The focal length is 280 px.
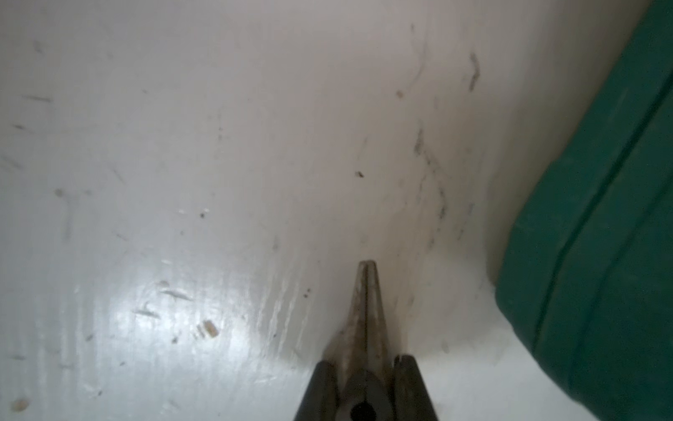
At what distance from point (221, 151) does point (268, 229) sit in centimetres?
2.4

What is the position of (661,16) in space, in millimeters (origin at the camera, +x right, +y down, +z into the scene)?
(89, -50, 71)

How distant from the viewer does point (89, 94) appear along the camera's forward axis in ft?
0.24

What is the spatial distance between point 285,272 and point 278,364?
3.2 cm

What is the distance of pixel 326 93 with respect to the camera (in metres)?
0.08

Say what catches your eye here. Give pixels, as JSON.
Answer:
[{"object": "teal tool case", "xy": [647, 233]}]

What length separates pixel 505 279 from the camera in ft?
0.29

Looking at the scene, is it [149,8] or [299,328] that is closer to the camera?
[149,8]

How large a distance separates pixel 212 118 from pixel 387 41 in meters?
0.05

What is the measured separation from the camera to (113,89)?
74 millimetres

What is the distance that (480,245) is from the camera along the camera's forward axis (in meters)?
0.09

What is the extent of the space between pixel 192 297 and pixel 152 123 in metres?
0.05

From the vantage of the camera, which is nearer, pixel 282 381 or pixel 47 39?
pixel 47 39

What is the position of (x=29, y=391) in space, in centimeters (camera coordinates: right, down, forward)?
(-9.0, 5.0, 8.9)

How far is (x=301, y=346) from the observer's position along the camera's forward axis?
0.10 metres

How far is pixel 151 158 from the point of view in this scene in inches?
3.07

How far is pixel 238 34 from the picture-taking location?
0.241 ft

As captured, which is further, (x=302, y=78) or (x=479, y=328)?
(x=479, y=328)
